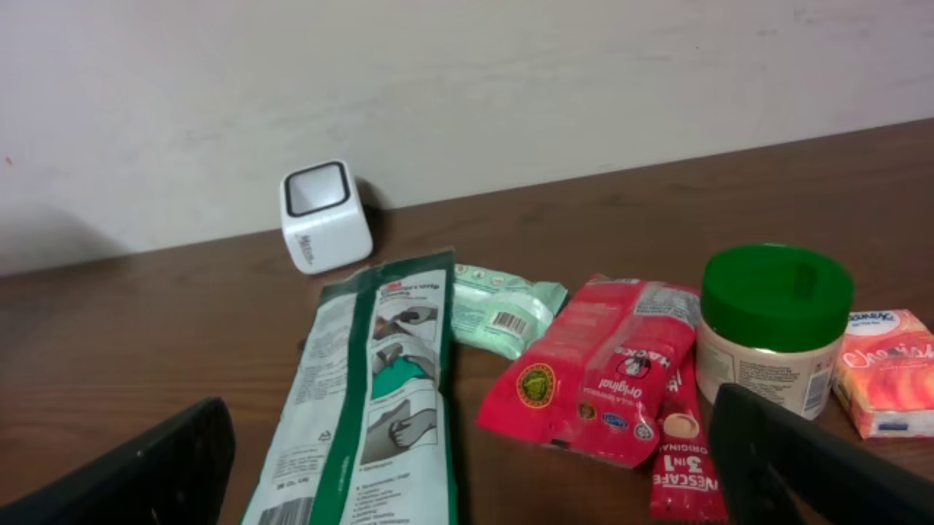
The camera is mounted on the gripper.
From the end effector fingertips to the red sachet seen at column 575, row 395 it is 7.6 inches.
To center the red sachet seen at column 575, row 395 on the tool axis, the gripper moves 2.5 inches to the right and 4.4 inches down.
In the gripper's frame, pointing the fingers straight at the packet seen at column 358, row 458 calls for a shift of 2.5 inches to the left and 6.0 inches down.
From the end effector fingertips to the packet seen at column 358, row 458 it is 8.4 inches.
